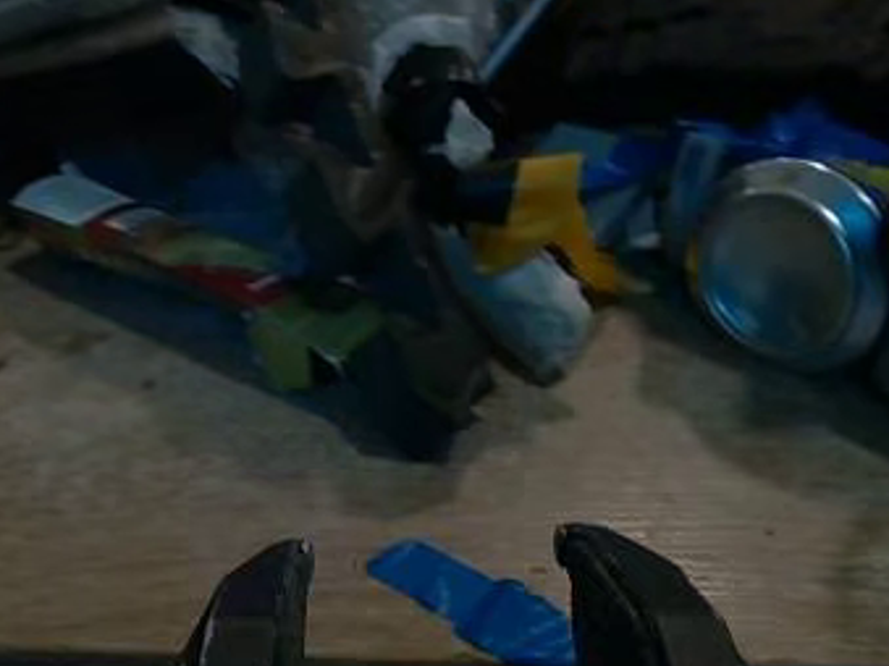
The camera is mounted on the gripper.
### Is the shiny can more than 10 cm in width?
no

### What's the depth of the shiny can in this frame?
29.9 cm

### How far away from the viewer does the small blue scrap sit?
24.5 cm

